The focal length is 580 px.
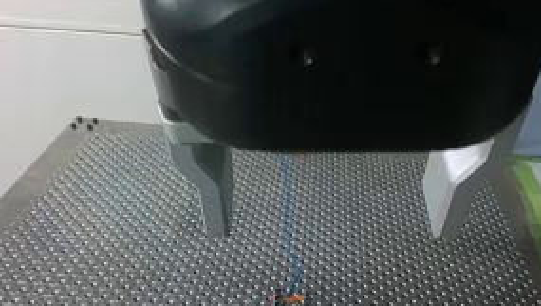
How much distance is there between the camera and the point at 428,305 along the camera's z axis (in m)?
0.703

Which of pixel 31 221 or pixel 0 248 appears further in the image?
pixel 31 221

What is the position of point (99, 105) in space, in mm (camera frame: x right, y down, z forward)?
(-468, -129, 1616)

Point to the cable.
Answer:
(287, 208)

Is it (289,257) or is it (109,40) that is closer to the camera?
(289,257)

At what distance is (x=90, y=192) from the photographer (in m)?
0.903

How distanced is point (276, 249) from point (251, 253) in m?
0.036

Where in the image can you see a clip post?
(287, 303)

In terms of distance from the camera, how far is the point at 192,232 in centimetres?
82.1

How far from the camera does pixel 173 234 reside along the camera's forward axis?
0.814m

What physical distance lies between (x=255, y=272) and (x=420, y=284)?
0.217 metres

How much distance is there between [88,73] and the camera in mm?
1573

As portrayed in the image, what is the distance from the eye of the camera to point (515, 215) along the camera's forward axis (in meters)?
0.890

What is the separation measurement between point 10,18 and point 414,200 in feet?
3.856

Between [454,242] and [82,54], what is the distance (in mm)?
1118

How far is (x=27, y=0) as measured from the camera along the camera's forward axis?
1.683 m

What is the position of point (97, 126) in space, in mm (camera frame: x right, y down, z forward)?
(-327, -49, 1112)

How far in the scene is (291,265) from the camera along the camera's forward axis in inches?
30.01

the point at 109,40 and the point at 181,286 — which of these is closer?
the point at 181,286
